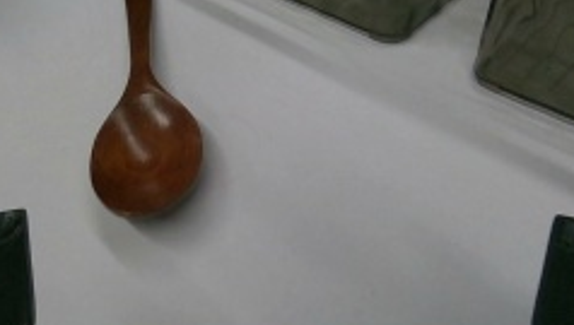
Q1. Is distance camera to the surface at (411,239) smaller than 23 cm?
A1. Yes

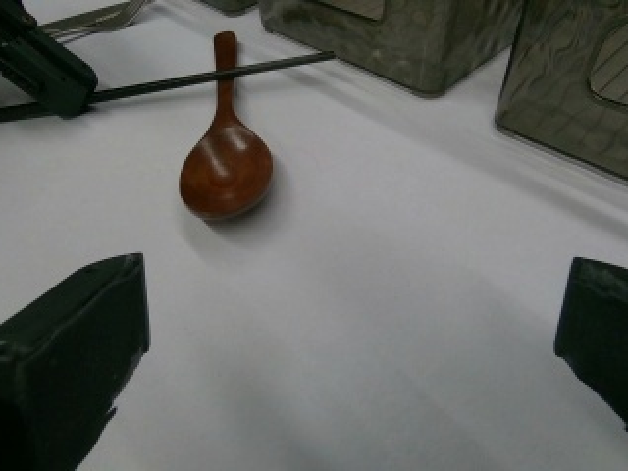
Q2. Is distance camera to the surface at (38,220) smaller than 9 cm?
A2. No

